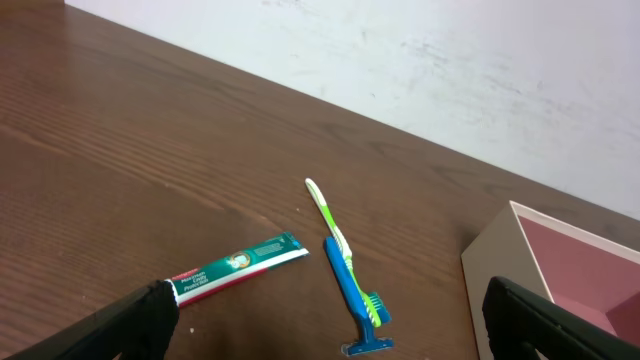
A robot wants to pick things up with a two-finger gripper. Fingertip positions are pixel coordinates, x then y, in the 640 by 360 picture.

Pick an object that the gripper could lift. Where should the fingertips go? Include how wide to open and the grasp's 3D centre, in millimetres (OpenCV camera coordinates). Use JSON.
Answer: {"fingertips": [[234, 250], [261, 289]], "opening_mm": 44, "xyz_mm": [-63, 74, 272]}

